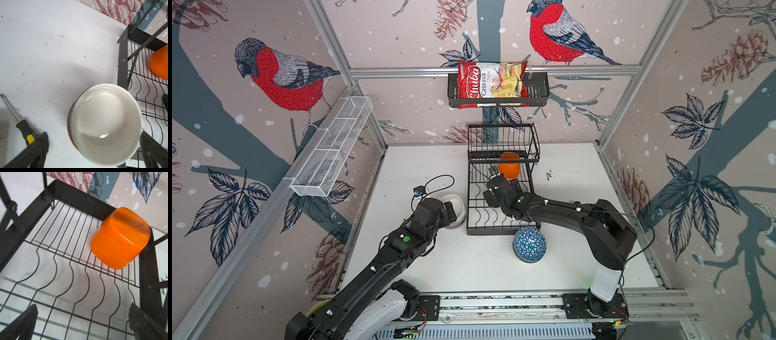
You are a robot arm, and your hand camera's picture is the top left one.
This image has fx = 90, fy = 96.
On which side, left or right, of the fingers is the plain white bowl located at (105, 123)? Tell me briefly.
Should be right.
The screwdriver located at (24, 128) sits on which side of the fingers, left or right? Tell me briefly.
My answer: left.
Along the approach vector, what's the offset from the TCP to the plain white bowl located at (105, 123)? Report lengths in meters. Tell me briefly.
It's 0.056 m.
Along the approach direction, how far is the screwdriver located at (24, 128) past the fingertips? Report lengths in meters. Tell me briefly.
0.070 m in the pointing direction.
